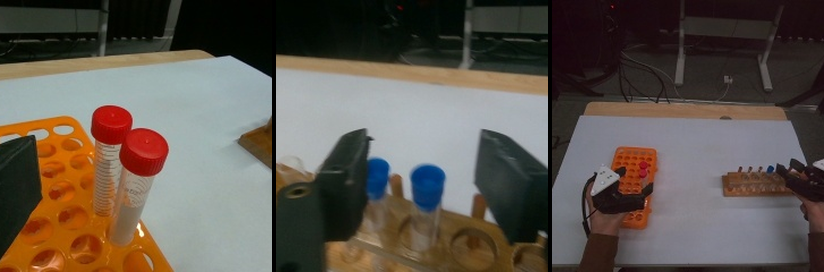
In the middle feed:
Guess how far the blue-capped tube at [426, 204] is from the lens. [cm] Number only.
11.5
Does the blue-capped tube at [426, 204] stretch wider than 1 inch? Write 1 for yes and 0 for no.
0
